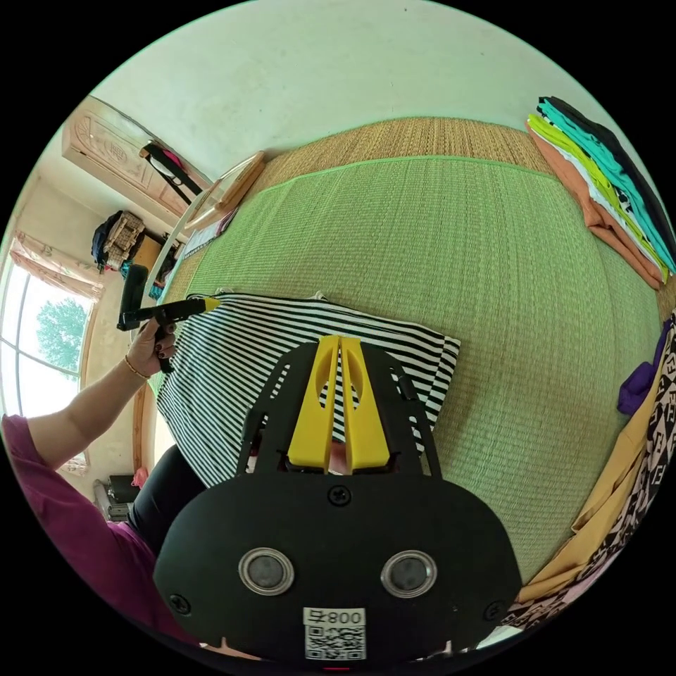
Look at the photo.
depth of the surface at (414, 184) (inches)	11.2
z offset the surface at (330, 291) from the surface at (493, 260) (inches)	3.8
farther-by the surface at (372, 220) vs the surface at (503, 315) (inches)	4.6
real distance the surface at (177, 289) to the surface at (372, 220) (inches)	32.7
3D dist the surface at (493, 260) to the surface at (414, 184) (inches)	8.5
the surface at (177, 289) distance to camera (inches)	25.7
